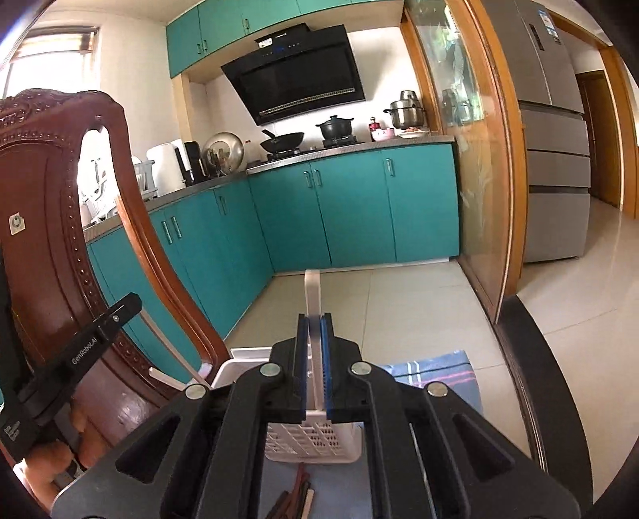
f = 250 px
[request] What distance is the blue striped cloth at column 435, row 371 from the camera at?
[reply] 0.320 meters
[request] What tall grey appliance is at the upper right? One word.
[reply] Fridge
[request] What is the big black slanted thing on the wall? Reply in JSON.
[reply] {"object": "range hood"}
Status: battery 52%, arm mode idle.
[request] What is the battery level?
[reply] The battery is at 52%.
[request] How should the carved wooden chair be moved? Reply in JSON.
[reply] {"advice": "Lift it by its solid frame rather than dragging it, to avoid scratching the floor."}
